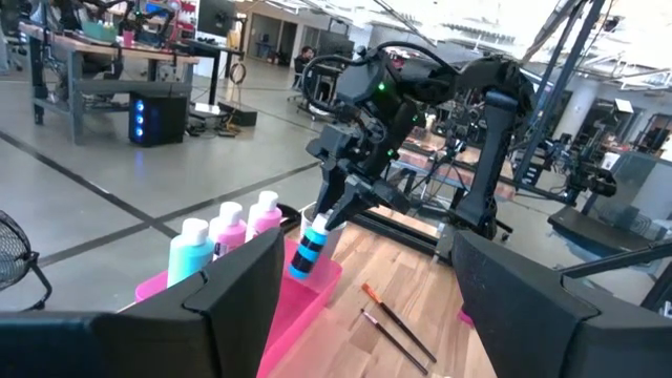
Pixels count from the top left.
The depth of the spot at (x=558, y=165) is 80 inches.
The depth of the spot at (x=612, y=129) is 156 inches.
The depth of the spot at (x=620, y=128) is 155 inches.
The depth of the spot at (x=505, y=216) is 138 inches.
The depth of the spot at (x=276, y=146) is 169 inches.
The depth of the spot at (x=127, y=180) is 103 inches.
